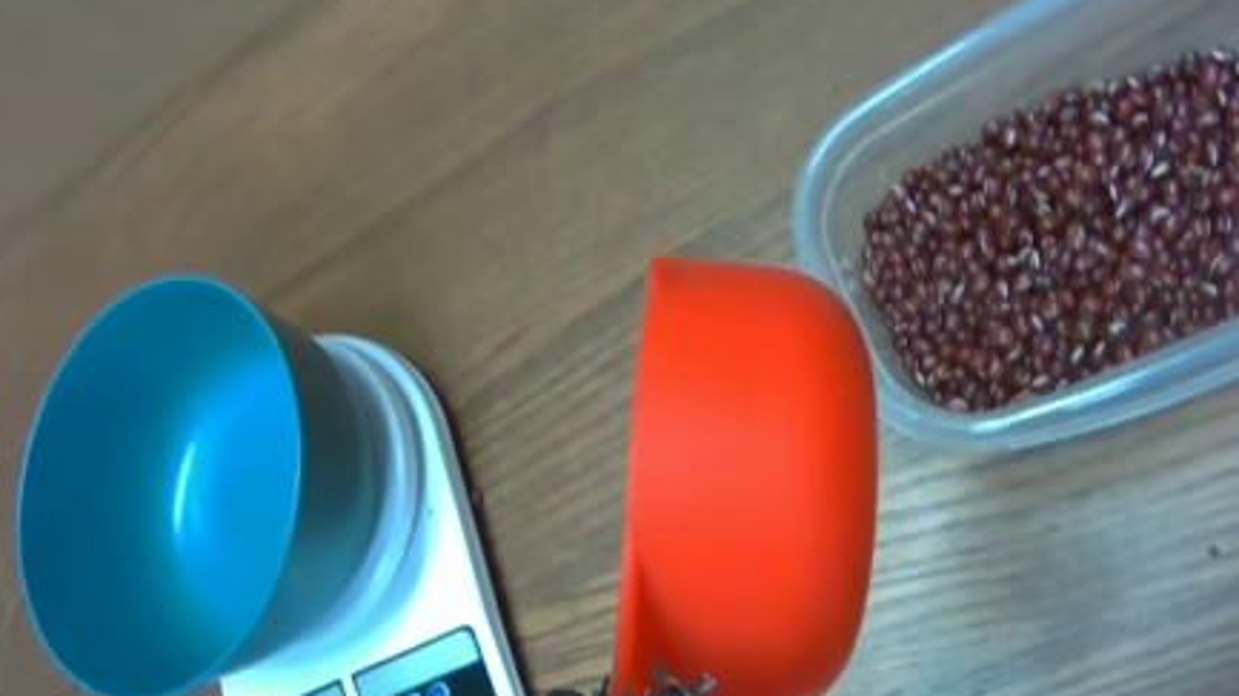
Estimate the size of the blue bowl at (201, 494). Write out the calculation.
True size ≈ 16.6 cm
Opposite edges: (74, 677), (296, 330)
Apparent size = √((296 − 74)² + (677 − 330)²) = 412 px
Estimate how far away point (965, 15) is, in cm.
35.2
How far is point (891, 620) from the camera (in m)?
0.325
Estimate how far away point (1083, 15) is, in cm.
27.0
